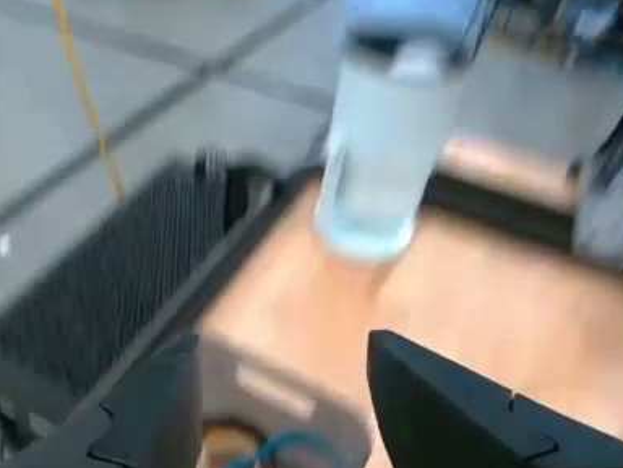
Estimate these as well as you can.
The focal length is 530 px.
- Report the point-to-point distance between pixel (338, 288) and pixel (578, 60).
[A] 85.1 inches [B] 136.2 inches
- B
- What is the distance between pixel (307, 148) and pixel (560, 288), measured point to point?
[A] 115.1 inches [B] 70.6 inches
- B
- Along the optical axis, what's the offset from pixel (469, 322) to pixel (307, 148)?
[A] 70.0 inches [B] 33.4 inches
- A
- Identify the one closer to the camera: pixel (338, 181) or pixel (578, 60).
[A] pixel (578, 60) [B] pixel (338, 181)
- B
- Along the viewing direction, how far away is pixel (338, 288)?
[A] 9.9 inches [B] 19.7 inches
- B
